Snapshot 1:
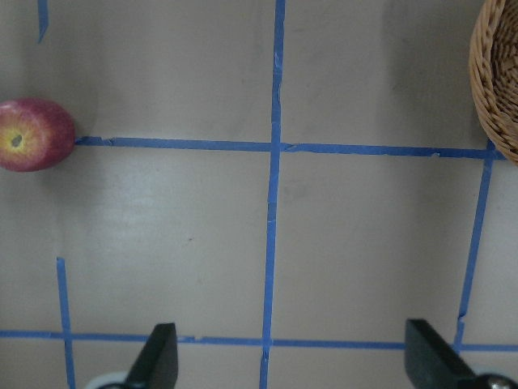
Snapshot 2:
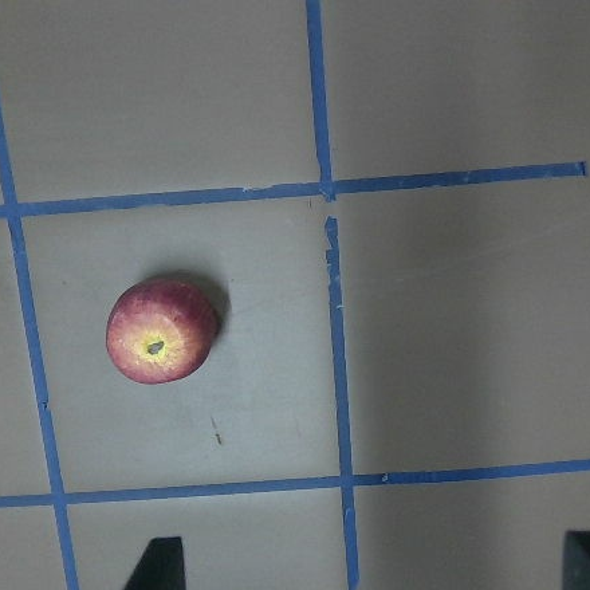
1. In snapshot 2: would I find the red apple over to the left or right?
left
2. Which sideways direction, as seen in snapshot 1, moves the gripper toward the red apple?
left
